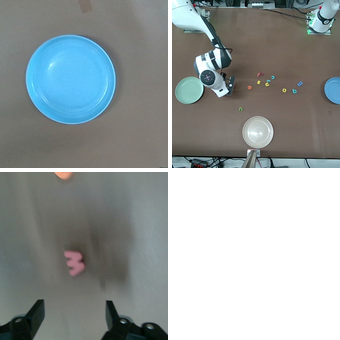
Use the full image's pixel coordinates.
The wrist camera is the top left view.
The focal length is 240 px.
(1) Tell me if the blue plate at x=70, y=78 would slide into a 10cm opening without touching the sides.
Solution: No.
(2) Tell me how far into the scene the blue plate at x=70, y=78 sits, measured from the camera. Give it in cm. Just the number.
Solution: 53.9
